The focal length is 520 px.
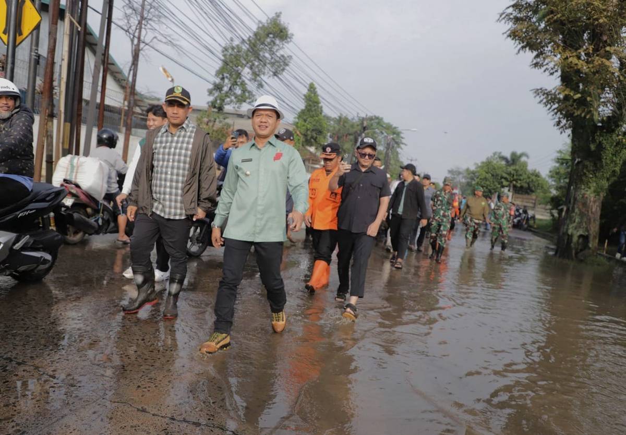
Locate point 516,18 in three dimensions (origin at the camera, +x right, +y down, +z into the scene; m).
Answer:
(6.01, -5.88, 15.41)

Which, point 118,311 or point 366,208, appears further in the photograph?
point 366,208

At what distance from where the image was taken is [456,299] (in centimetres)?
728

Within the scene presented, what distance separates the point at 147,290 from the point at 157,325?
45cm

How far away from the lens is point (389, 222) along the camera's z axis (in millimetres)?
11359

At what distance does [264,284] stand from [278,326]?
0.44 metres

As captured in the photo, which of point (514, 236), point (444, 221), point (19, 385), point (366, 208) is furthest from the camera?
point (514, 236)

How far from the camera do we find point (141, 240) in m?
4.53

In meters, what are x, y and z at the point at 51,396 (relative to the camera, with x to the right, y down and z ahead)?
(-1.48, 1.01, 2.95)

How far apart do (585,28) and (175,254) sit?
45.0ft

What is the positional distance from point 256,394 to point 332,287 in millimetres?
3762

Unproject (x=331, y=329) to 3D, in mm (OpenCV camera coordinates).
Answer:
(176, 1066, 4941)

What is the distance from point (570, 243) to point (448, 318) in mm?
11371

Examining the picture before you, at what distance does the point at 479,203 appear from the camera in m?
14.8

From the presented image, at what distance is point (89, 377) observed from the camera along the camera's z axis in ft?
10.6

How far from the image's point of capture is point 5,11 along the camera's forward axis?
7449 millimetres

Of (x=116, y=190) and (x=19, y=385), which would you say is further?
(x=116, y=190)

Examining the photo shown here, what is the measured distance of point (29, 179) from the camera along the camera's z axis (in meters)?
4.80

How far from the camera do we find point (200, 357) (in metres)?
3.79

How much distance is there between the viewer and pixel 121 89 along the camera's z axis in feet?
115

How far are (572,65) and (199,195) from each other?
483 inches

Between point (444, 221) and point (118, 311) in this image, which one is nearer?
point (118, 311)

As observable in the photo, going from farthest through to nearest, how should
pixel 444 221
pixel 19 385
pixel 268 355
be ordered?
1. pixel 444 221
2. pixel 268 355
3. pixel 19 385
